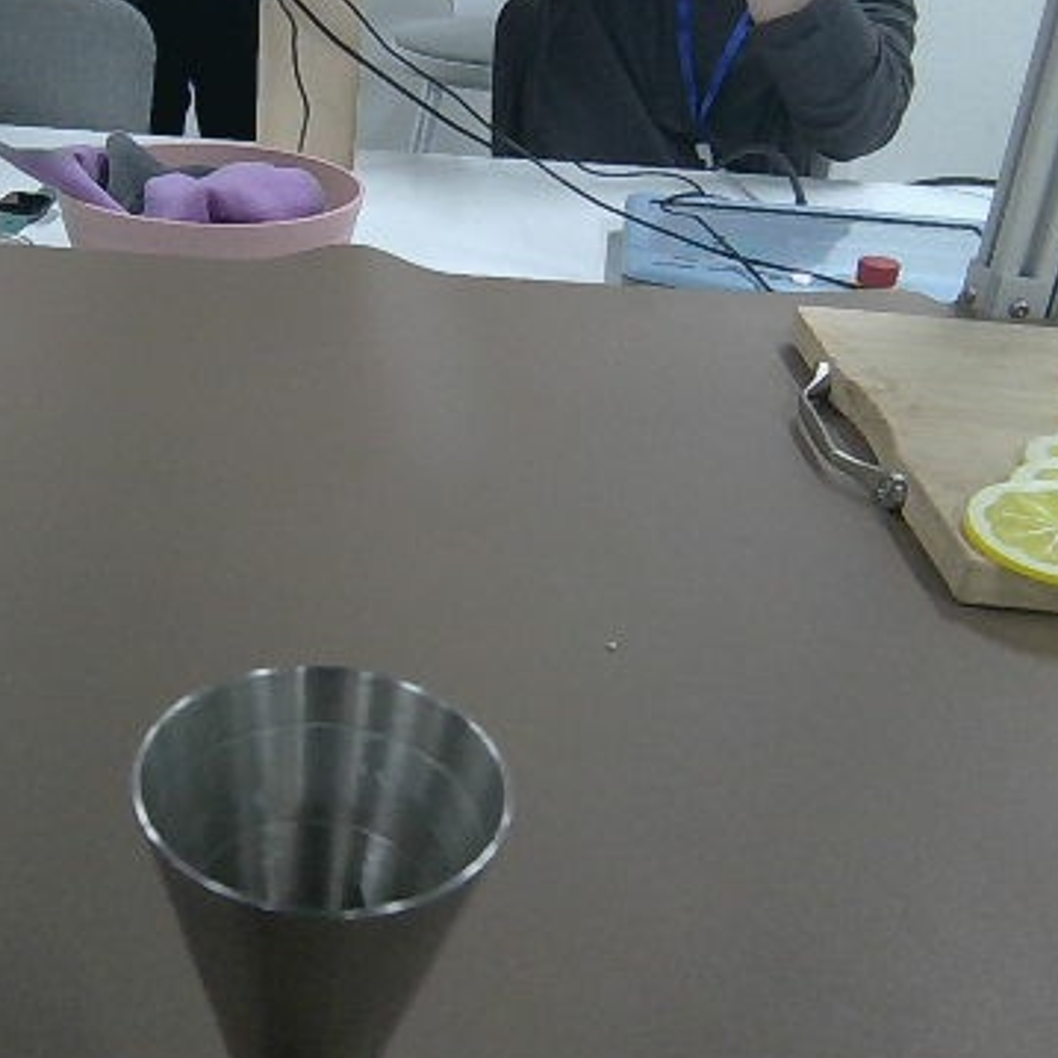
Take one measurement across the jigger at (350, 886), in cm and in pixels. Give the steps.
Real span ≈ 4.1 cm
Edge pixels: (185, 945), (505, 832)
Span in the image = √((505 - 185)² + (945 - 832)²) = 339 px
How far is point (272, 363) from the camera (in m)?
0.591
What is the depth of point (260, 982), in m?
0.161
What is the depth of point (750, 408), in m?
0.578
